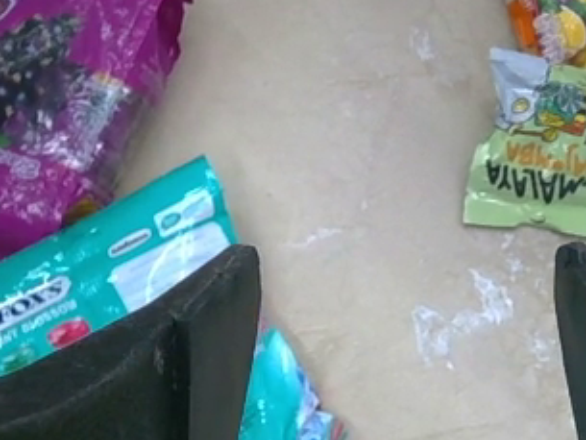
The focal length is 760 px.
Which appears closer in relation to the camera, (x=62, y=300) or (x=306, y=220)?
(x=62, y=300)

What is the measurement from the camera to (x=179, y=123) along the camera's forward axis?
44.4 cm

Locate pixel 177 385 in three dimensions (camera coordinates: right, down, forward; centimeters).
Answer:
(-1.5, 2.1, 10.2)

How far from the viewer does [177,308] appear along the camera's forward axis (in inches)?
4.45

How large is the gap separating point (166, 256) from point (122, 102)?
8.1 centimetres

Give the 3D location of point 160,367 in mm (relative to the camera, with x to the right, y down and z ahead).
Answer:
(-16, 18, 96)

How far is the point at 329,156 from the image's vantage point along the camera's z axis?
1.428 feet

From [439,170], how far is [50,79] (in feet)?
0.689

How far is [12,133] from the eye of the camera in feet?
1.266

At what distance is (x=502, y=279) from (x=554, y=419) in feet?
0.260

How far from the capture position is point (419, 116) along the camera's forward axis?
0.439m

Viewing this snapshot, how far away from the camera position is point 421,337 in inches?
15.95

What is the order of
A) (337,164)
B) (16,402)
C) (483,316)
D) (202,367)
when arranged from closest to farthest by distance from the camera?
(16,402) < (202,367) < (483,316) < (337,164)

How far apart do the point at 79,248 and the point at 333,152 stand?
145 millimetres

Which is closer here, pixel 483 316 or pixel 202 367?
pixel 202 367

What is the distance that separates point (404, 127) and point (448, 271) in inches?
3.49

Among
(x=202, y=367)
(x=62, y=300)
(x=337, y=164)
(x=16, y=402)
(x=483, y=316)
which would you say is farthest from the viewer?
(x=337, y=164)

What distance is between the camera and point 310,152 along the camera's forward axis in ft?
1.431

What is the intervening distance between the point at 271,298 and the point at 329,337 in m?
0.037

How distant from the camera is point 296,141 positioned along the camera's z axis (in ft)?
1.438

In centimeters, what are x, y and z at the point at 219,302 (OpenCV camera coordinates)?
(-1.1, 1.3, 12.3)

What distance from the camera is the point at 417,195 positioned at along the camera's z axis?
1.399 feet

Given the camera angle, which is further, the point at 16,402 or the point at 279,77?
the point at 279,77
